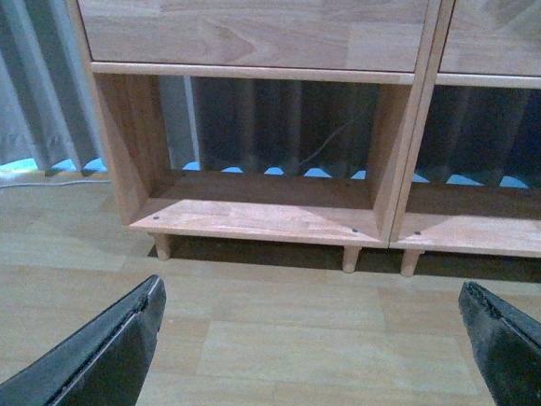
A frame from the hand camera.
The range from the camera to the pale wood floor @ (261, 350) is 706 mm.
The distance from the camera to the point at (257, 129) is 1072 mm.
The point at (530, 362) sits 75 mm from the camera.
Between the point at (353, 172) and the point at (158, 291), the greater distance from the camera belongs to the point at (353, 172).
